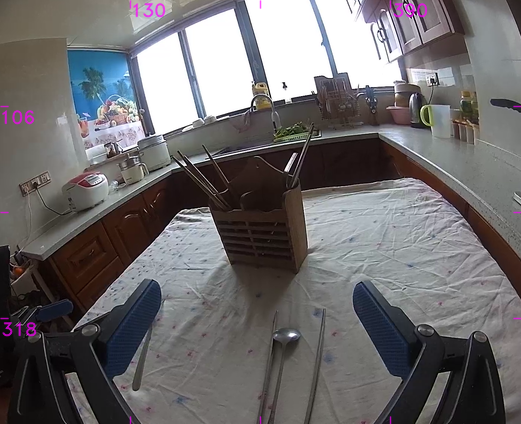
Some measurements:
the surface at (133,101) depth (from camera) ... 2.04 meters
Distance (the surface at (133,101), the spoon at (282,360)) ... 2.69 meters
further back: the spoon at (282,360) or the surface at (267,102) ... the surface at (267,102)
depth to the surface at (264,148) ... 1.38 meters
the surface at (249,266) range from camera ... 0.42 meters
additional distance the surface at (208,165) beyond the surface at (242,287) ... 1.15 meters
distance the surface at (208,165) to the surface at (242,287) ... 1.27 meters
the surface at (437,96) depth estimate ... 1.07 meters
